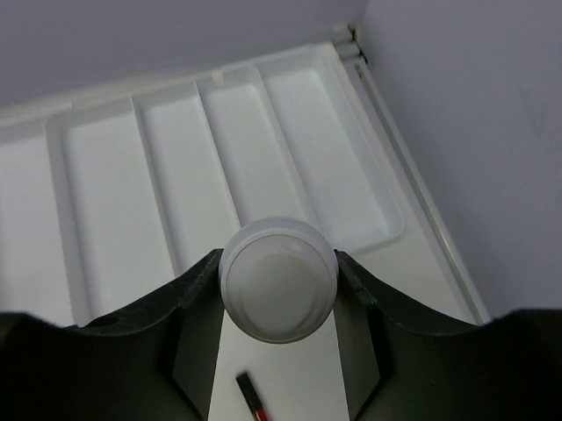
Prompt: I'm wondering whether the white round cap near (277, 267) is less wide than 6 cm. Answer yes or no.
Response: yes

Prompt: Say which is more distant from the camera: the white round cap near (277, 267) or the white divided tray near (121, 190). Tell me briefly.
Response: The more distant is the white divided tray.

